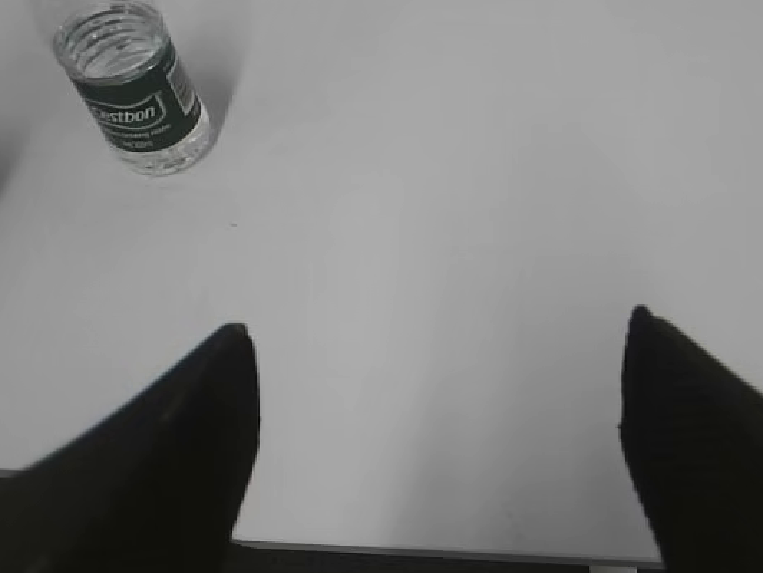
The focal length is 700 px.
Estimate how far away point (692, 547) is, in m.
0.094
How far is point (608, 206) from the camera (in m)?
0.404
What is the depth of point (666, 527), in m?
0.103
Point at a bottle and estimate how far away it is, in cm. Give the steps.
Pixel: (129, 78)
Edges: (54, 57), (152, 0)
Size in pixels = sqrt((152 - 54)^2 + (57 - 0)^2) = 113 px
True size: about 5.5 cm
Depth = focal length * true size / size in pixels = 700 * 5.5 / 113 = 34.1 cm
